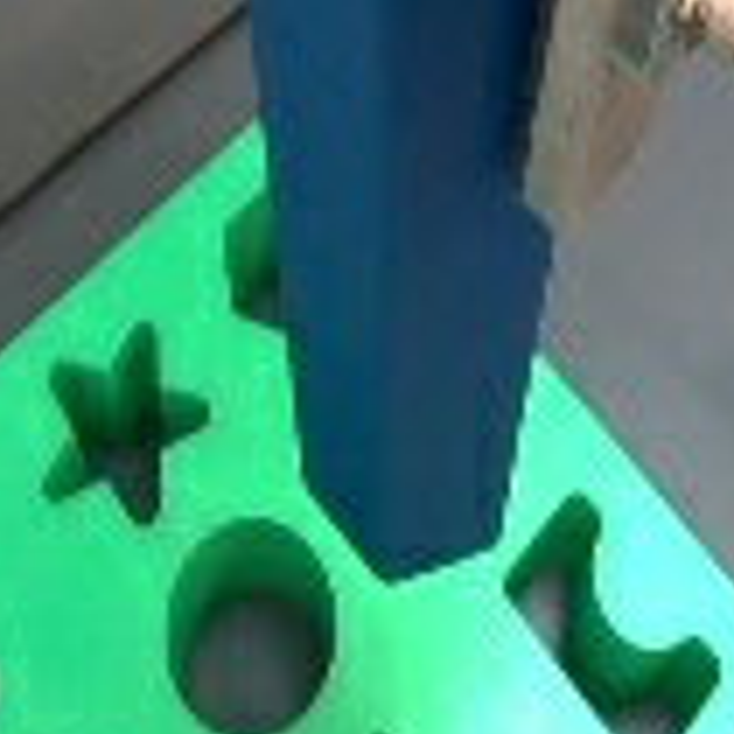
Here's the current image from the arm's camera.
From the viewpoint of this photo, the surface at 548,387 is 378 mm away.
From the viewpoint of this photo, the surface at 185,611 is 365 mm away.
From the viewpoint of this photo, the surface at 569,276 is 454 mm away.
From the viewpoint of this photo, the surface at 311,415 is 220 mm away.
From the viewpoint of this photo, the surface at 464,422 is 203 mm away.
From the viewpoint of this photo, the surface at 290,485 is 361 mm away.
